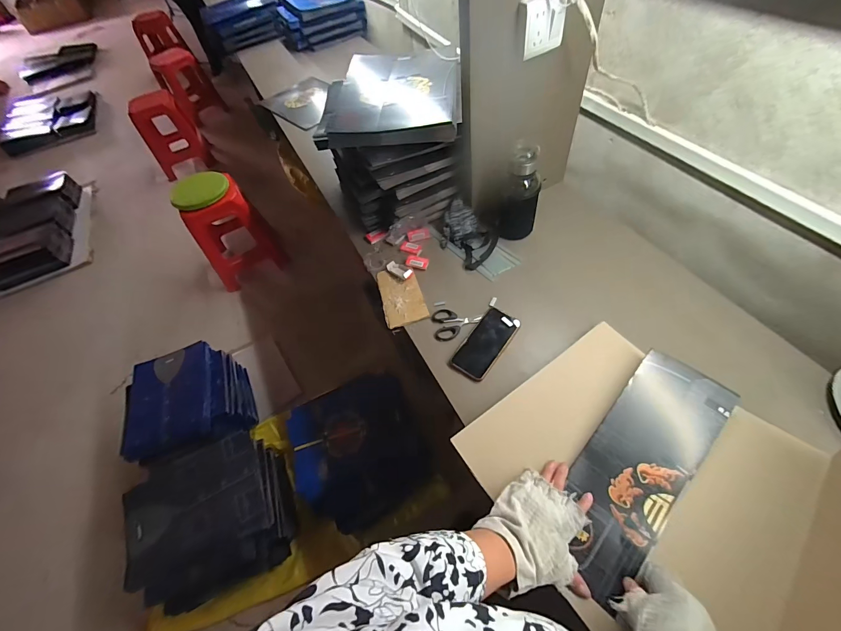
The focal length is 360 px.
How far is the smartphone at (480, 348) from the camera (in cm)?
73.1
